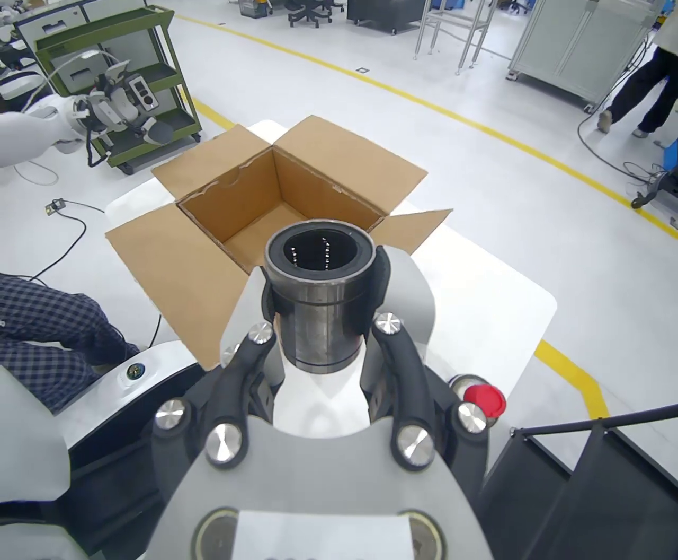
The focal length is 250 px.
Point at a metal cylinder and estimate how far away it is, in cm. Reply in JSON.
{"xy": [318, 318], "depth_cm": 10.8}
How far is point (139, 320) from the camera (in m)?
1.140
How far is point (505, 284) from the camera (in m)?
0.527
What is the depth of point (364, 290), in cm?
10.9
